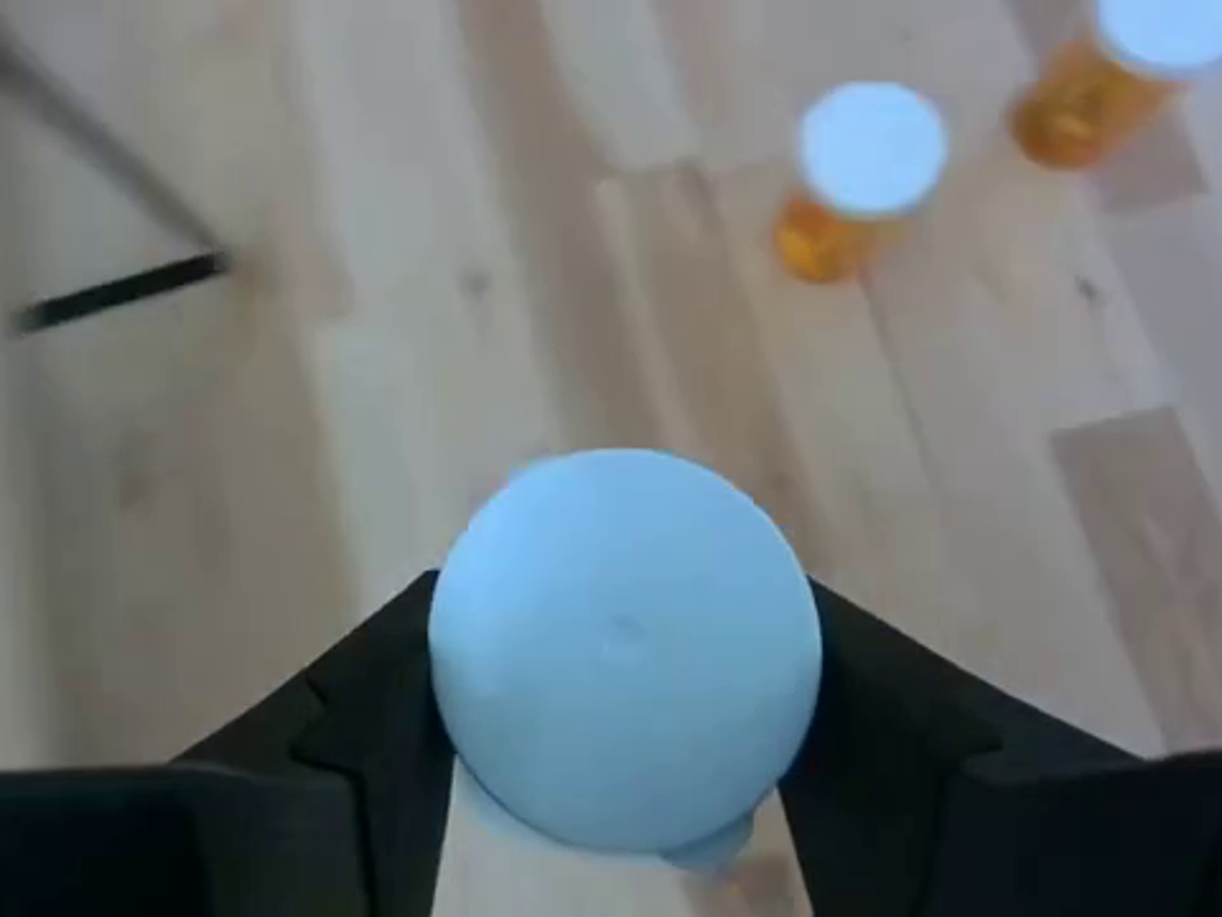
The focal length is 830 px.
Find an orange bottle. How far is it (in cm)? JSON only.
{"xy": [874, 149], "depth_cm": 25.6}
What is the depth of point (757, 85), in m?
0.336
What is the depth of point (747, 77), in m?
0.337
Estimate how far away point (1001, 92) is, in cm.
32.4
